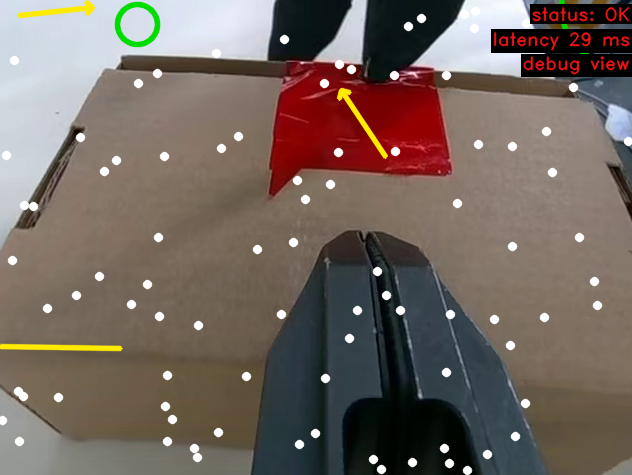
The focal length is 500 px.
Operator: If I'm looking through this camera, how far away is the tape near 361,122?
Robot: 13.4 cm
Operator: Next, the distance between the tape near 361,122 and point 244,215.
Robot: 4.4 cm
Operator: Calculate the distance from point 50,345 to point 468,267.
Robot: 8.5 cm
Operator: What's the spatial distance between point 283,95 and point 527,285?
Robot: 8.3 cm
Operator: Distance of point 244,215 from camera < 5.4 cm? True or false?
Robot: false
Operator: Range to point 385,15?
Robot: 13.1 cm
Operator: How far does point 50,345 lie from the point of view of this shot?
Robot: 9.5 cm
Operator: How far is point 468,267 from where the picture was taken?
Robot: 10.7 cm
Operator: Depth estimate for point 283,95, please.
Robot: 14.1 cm
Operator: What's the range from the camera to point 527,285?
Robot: 10.4 cm
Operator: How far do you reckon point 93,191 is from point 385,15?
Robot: 8.8 cm
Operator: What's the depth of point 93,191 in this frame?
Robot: 12.0 cm
